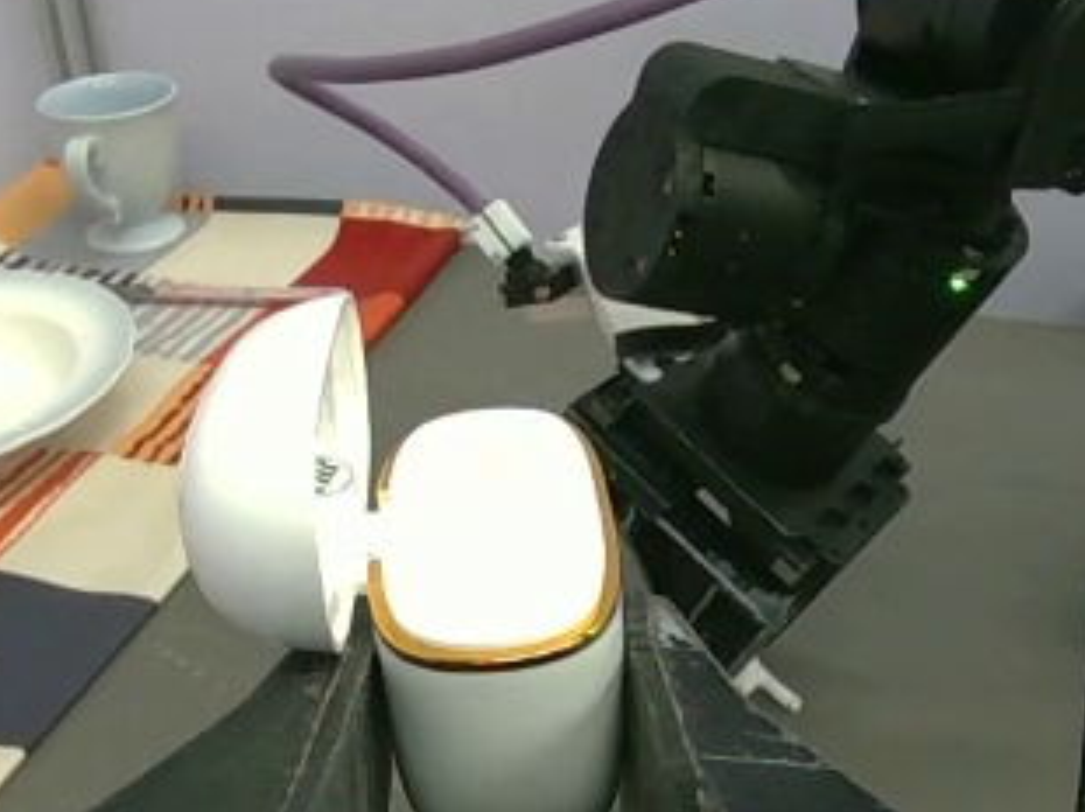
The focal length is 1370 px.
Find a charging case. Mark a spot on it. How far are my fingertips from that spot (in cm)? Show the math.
Where the fingertips would meet: pixel (506, 630), depth ≈ 14.9 cm
Charging case: pixel (484, 558), depth ≈ 12.4 cm
Forward = object depth − fingertip depth = 12.4 − 14.9 = -2.5 cm
Right of the fingertips ≈ -0.2 cm
Down from the fingertips ≈ -1.0 cm
Distance = √(forward² + right² + down²) = √((-2.5)² + (-0.2)² + (-1.0)²) = 2.7 cm
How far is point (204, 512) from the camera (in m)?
0.125
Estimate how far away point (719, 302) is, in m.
0.366
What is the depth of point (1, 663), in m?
0.551
